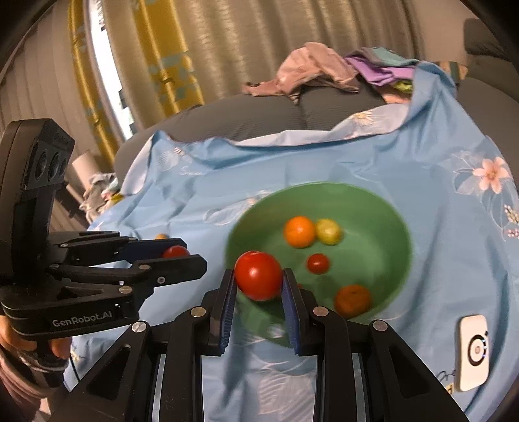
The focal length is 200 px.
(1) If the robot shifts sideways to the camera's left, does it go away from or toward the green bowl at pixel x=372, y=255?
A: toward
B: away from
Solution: B
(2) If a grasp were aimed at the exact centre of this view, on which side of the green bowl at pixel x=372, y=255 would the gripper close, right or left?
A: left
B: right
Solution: A
